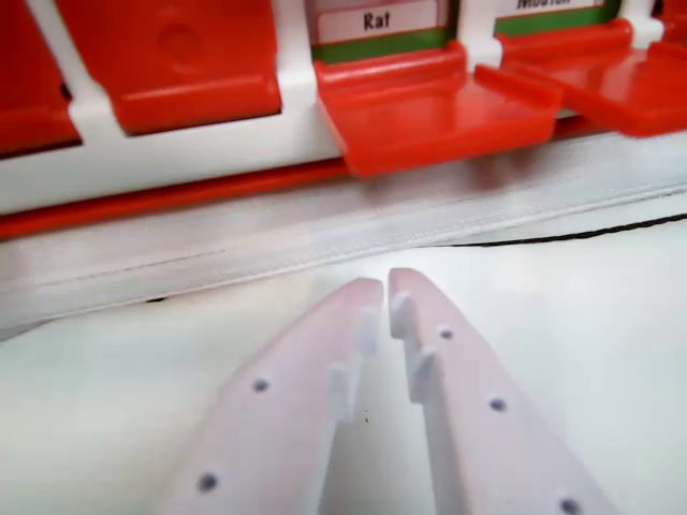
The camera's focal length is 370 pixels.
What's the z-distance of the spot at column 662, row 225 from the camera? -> About 0.105 m.
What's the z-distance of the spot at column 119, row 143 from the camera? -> About 0.061 m.
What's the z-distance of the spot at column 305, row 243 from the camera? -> About 0.082 m.
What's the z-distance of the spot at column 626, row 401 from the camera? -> About 0.098 m.
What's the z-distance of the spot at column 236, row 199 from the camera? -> About 0.077 m.
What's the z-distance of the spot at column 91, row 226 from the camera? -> About 0.074 m.
